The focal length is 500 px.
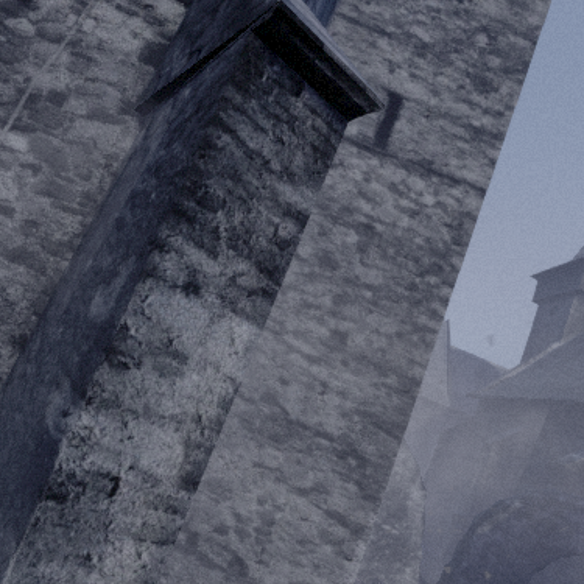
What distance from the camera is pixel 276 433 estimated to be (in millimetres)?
5363

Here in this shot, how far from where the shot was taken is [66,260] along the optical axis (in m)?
3.06

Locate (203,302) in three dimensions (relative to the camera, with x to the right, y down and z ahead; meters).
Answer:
(-0.36, 0.04, 1.96)

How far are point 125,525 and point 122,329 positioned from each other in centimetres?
74

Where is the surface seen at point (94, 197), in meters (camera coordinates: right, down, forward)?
(-1.31, -0.63, 3.15)

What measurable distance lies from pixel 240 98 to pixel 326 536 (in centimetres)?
464

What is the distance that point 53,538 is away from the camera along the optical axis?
5.50 ft

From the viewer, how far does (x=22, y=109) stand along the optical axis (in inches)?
126

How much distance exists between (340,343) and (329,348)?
132mm

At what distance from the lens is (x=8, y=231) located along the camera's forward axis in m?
3.05

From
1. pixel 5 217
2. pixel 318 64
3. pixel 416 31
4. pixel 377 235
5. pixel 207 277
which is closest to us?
pixel 207 277

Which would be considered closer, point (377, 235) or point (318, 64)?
point (318, 64)

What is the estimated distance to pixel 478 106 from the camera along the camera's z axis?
6261 mm

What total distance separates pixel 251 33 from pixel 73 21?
214cm

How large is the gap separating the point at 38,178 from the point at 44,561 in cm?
238

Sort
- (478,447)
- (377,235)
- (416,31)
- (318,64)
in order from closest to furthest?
1. (318,64)
2. (377,235)
3. (416,31)
4. (478,447)

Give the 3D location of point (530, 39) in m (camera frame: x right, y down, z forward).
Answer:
(2.98, -3.22, 6.49)

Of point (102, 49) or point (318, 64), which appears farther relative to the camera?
point (102, 49)

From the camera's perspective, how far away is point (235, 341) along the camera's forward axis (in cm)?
209

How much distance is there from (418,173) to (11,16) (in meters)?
4.46

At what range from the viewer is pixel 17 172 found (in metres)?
3.12

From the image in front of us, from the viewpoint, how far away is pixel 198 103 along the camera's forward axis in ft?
7.05

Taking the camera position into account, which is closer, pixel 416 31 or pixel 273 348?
pixel 273 348
